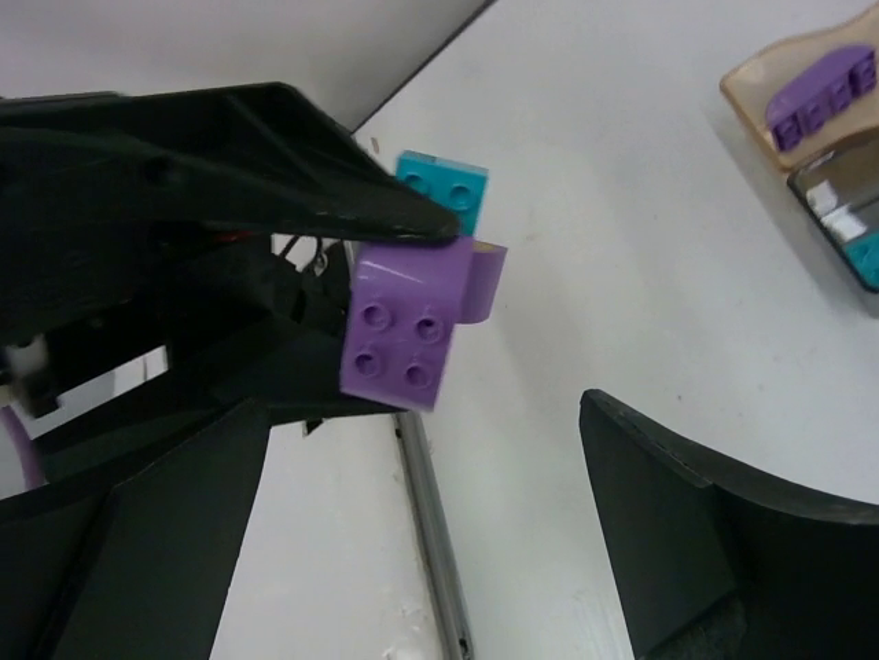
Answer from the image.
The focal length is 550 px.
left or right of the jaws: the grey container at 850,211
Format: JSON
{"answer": "right"}

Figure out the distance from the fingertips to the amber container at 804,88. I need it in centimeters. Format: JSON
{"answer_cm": 33.0}

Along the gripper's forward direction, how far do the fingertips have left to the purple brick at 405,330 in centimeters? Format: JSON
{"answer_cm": 2.4}

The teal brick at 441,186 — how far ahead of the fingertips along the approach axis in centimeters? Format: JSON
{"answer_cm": 6.7}

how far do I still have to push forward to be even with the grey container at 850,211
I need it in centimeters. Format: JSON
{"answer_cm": 16.4}

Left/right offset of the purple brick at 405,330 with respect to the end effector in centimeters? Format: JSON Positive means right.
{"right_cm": -0.5}

